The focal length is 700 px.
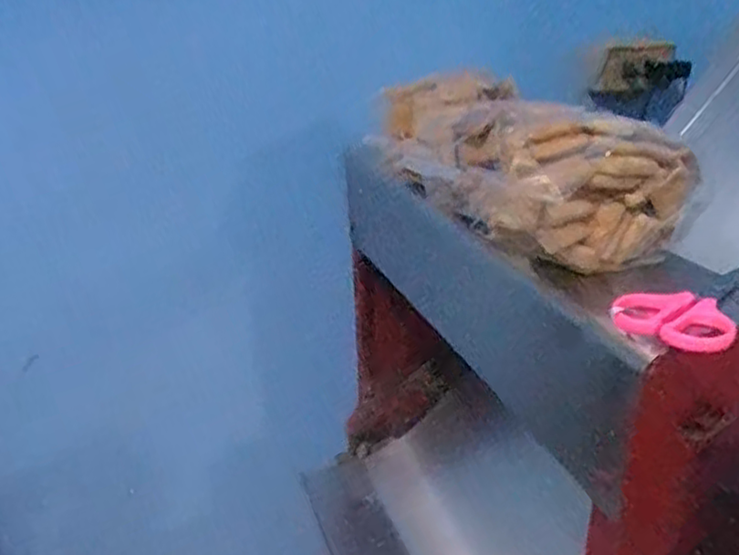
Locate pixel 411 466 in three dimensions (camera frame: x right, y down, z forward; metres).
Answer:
(0.065, 0.288, 1.069)

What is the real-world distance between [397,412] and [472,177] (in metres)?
0.543

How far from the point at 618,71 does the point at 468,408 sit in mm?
545

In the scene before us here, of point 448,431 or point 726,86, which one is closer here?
point 726,86

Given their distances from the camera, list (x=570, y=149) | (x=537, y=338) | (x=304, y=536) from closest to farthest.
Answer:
1. (x=570, y=149)
2. (x=537, y=338)
3. (x=304, y=536)

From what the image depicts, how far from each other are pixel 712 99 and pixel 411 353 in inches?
19.27

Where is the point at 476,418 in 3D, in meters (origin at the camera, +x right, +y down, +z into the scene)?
(0.154, 0.202, 1.011)

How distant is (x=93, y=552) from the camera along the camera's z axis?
133.4 cm

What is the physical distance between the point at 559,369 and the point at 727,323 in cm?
59.0

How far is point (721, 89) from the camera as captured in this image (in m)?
0.844

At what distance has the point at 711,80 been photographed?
869 mm

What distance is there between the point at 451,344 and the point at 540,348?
0.121 metres

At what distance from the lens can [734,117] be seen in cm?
82.4

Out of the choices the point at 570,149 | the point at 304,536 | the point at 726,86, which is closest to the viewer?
the point at 570,149

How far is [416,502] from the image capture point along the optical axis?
3.592 ft

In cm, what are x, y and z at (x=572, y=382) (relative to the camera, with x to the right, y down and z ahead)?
(28.0, 14.5, 97.5)

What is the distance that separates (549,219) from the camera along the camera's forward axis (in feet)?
1.456

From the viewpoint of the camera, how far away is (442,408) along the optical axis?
100.7 centimetres

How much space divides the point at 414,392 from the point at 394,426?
6.2cm

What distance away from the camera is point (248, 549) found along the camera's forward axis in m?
1.319

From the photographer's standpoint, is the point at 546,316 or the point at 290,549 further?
the point at 290,549

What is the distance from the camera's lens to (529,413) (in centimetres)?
100.5
